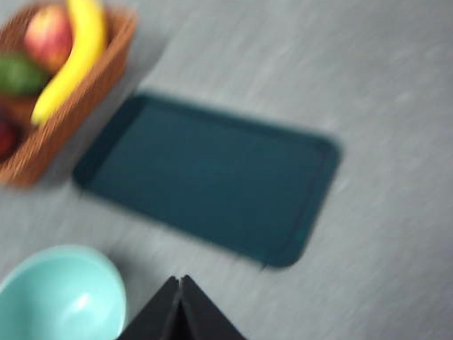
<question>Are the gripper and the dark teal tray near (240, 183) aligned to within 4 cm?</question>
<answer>nope</answer>
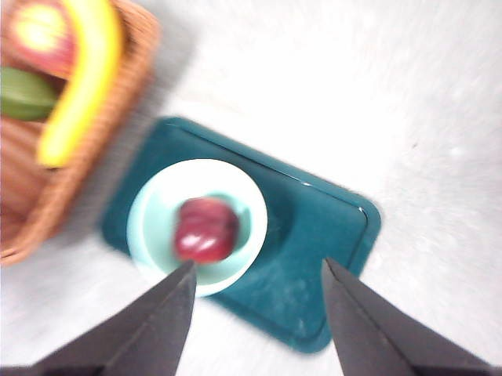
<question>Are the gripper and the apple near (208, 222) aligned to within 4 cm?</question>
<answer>nope</answer>
